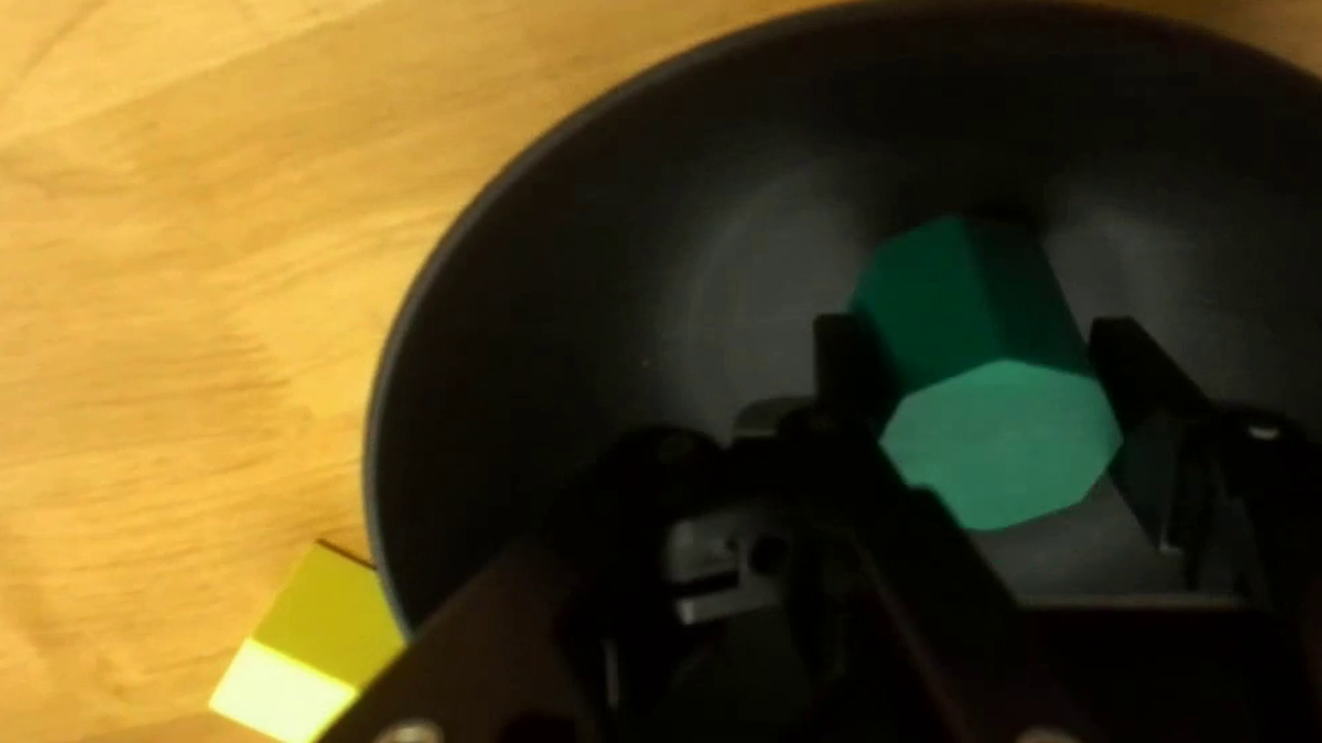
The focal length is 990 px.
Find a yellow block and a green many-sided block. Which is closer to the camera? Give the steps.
Yellow block: pixel (326, 640), depth ≈ 23.3 cm
Green many-sided block: pixel (1002, 431), depth ≈ 14.5 cm
Depths: 14.5 < 23.3
Closer: green many-sided block
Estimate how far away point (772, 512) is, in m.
0.117
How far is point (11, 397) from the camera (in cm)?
23.0
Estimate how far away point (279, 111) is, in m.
0.194
